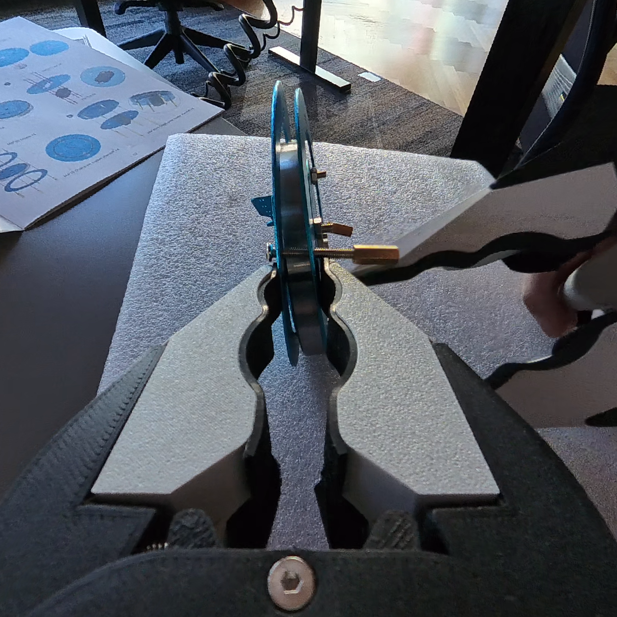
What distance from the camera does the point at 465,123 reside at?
0.586 meters

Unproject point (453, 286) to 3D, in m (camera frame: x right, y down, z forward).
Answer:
(0.090, -0.014, 0.247)

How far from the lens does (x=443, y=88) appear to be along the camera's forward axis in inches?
81.57

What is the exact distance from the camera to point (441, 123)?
6.040ft

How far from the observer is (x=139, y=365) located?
0.089 m

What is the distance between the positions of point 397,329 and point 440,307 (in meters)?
0.147

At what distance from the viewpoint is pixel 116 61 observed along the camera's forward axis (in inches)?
15.99

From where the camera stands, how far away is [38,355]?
203 millimetres

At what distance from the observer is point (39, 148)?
1.016 feet

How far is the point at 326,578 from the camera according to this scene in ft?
0.168

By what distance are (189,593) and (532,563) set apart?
0.046 meters

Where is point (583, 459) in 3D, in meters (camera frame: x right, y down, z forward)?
(0.126, 0.068, 0.185)

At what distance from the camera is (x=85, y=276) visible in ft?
0.777

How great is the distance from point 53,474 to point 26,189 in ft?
0.942

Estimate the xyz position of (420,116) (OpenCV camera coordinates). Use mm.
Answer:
(532, -905, 1871)
